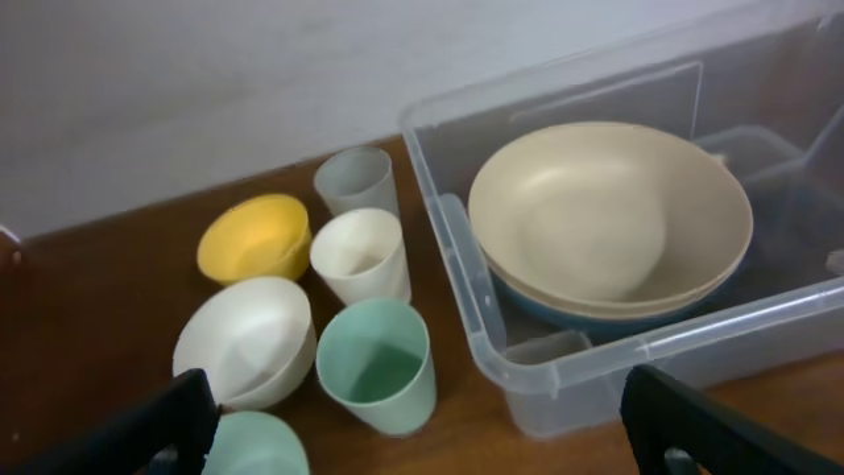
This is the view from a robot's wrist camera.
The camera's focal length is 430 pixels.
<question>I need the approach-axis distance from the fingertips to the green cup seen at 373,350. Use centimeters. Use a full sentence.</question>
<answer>The along-axis distance from the fingertips to the green cup seen at 373,350 works out to 18.4 cm.</answer>
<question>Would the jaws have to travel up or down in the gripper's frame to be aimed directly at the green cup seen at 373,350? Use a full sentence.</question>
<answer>To aim directly at the green cup seen at 373,350, the end effector must shift, in its own frame, down.</answer>
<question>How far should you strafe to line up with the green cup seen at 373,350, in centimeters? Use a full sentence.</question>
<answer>The sideways correction needed to align the end effector with the green cup seen at 373,350 is 3.8 cm to the left.</answer>
